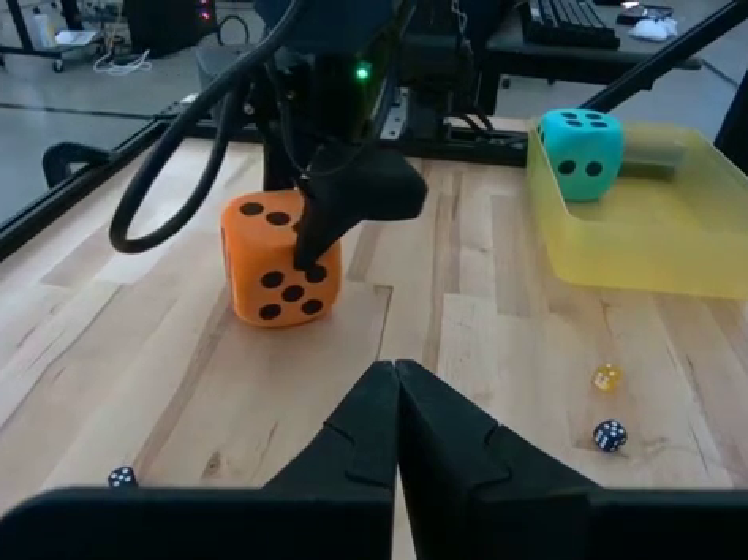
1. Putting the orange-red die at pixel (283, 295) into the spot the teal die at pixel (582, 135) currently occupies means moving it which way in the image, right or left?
right
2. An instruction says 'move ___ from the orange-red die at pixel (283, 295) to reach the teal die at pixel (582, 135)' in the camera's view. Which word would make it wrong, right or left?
left
